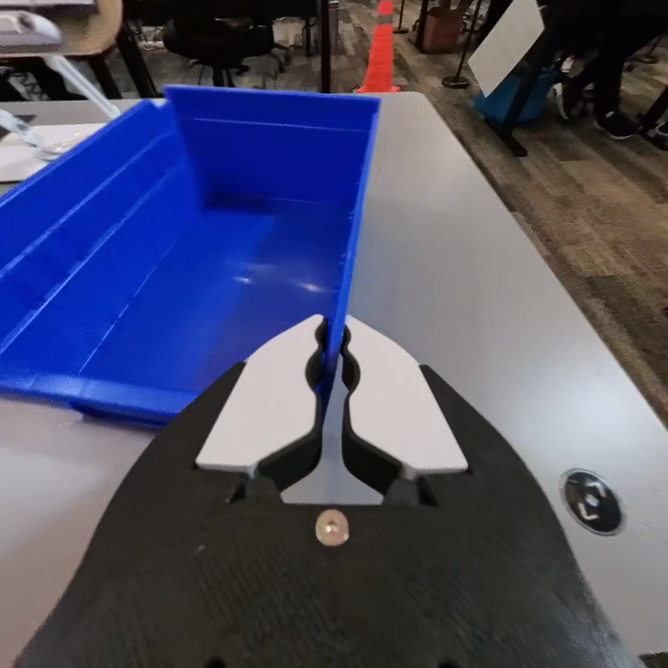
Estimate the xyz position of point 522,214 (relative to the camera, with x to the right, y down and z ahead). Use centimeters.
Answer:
(100.4, -64.0, 149.6)

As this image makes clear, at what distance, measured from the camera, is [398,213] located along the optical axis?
1.089 ft

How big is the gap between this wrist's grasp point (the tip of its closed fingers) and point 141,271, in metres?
0.22

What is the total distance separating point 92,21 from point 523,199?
1.90 meters

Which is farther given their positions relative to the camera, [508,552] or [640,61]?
[640,61]

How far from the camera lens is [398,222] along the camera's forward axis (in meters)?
0.32

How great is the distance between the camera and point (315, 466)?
0.08 metres

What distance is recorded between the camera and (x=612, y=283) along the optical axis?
1222 mm

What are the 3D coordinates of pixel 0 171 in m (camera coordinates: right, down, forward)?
(-0.443, -0.217, 0.372)

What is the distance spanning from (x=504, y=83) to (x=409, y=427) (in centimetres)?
287.0

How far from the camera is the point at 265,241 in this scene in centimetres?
30.0

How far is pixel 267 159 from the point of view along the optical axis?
0.31 m

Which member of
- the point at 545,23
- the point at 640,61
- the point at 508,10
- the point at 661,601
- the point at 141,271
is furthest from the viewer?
the point at 640,61

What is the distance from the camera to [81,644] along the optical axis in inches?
1.50

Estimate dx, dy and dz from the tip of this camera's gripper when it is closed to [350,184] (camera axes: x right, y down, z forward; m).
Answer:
(0.019, -0.160, 0.169)

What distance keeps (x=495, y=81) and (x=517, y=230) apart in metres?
2.41

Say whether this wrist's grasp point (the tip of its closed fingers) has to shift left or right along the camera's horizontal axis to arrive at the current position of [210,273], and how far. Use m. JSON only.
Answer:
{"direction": "left", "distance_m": 0.120}

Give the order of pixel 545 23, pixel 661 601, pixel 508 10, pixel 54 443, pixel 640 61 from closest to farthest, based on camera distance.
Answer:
1. pixel 661 601
2. pixel 54 443
3. pixel 545 23
4. pixel 508 10
5. pixel 640 61

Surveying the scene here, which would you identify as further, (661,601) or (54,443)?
(54,443)

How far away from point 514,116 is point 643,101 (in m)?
1.53

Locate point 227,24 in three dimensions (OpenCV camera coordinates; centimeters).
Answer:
(-58.6, -169.9, 154.0)

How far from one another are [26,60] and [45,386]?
2.17m

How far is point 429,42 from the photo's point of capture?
306.8cm

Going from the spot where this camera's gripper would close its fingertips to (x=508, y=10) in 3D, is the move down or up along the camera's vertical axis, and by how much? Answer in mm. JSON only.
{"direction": "up", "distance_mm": 1947}

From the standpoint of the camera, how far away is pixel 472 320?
9.63 inches

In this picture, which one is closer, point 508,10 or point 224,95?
point 224,95

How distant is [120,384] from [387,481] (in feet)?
0.47
